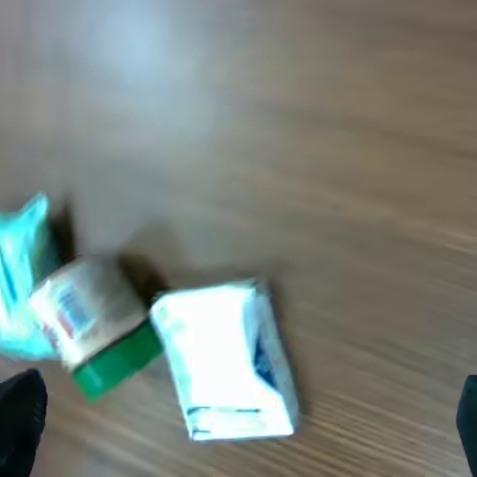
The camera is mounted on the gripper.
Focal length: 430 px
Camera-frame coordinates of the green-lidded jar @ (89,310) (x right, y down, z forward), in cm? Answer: [-10.7, 4.9, 28.3]
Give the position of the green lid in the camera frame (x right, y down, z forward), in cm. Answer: [-8.8, 8.3, 28.2]
